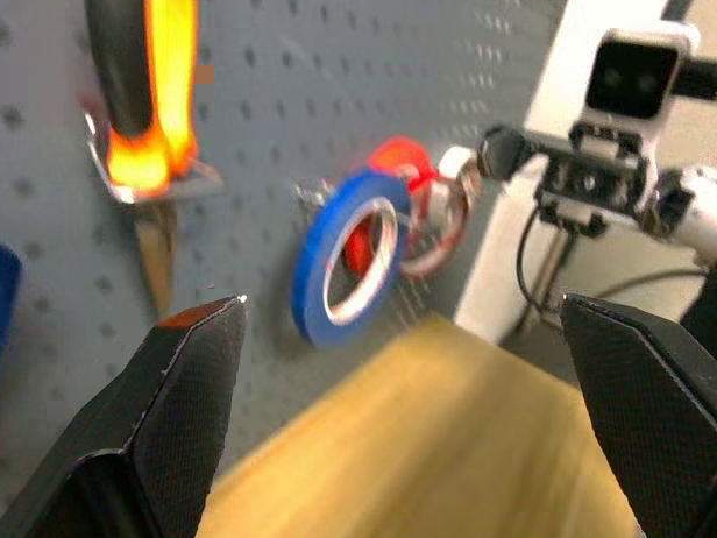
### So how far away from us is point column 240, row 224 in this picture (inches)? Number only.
10

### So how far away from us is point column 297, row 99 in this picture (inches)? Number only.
10

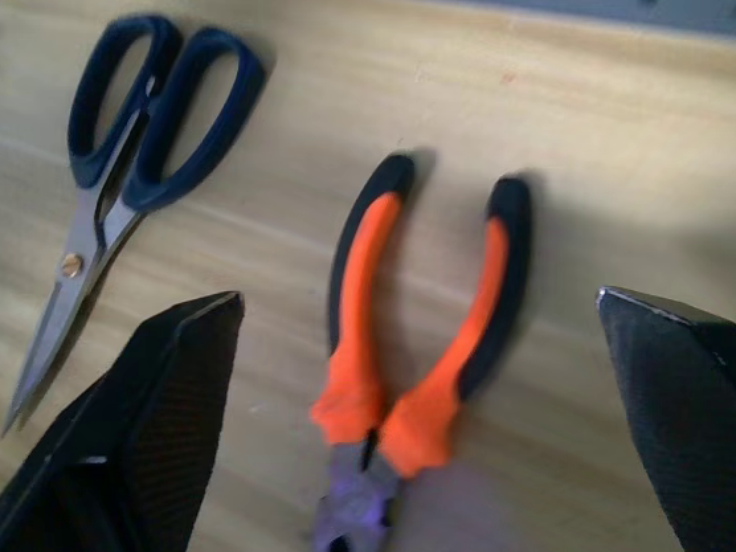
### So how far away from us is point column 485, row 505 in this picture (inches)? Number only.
6

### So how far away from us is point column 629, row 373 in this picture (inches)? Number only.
4

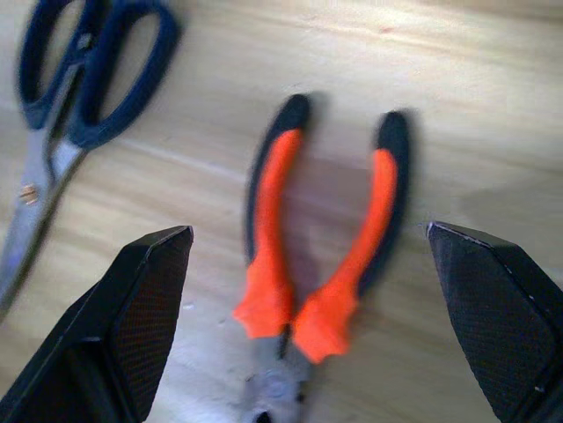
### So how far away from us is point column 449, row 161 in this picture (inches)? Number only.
5

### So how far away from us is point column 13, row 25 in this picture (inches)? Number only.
8

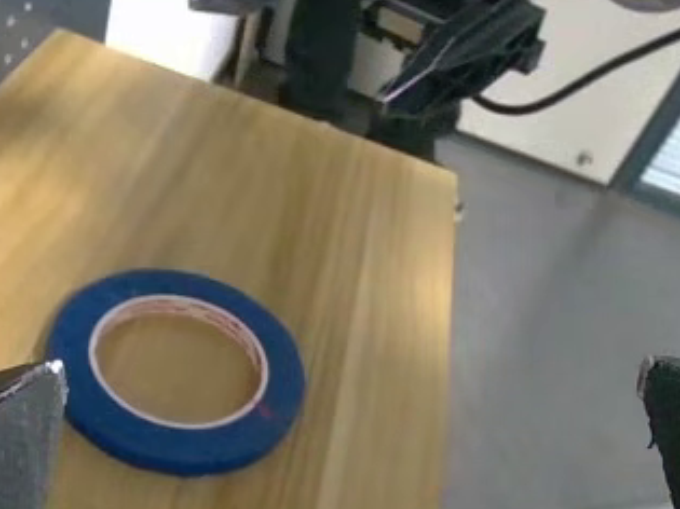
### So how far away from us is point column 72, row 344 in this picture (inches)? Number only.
14

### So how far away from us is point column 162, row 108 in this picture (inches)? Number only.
21

